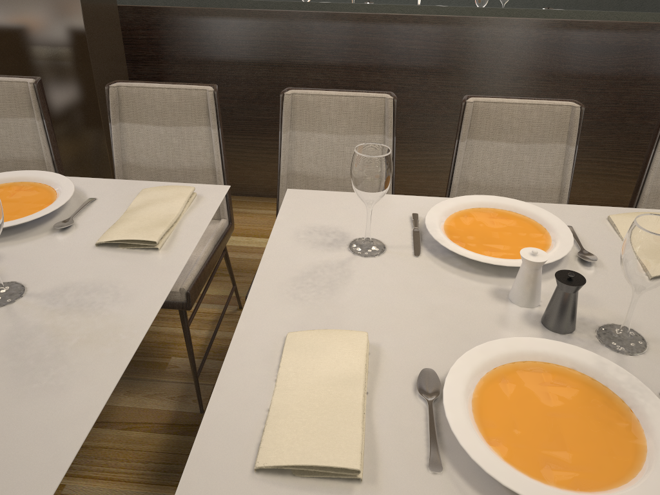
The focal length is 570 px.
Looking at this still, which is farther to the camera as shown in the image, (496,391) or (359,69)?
(359,69)

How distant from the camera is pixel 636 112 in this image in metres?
2.74

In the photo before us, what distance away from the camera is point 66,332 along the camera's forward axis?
99 cm

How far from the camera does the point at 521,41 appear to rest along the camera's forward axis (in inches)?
104

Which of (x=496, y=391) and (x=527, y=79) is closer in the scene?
(x=496, y=391)

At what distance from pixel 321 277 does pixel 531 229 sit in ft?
1.66

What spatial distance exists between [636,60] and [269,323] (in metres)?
2.40

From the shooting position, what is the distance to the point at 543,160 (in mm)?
1790

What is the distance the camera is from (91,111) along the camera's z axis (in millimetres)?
2370

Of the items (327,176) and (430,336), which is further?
(327,176)

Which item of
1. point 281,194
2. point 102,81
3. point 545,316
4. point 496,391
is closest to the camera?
point 496,391

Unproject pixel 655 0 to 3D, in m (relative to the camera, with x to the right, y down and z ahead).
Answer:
(2.54, -1.74, 4.46)

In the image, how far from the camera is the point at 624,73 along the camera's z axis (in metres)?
2.66

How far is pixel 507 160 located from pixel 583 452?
116cm

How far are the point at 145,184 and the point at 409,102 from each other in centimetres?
165

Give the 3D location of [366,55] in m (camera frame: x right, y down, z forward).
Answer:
(0.17, -0.81, 2.73)

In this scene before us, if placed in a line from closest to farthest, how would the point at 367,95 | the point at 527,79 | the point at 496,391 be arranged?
the point at 496,391, the point at 367,95, the point at 527,79

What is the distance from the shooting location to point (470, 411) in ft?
2.68

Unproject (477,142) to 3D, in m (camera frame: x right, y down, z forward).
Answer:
(0.46, -0.25, 1.79)

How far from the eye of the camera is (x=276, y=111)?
2.91 m

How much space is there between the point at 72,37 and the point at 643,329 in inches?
85.7

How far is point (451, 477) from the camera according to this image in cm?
75

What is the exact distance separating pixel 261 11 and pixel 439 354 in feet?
7.11
